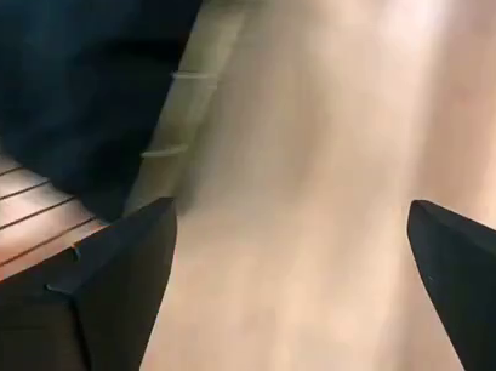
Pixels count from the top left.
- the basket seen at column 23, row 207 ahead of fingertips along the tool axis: 6.8 inches
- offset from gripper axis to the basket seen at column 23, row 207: left 7.6 inches / down 3.3 inches
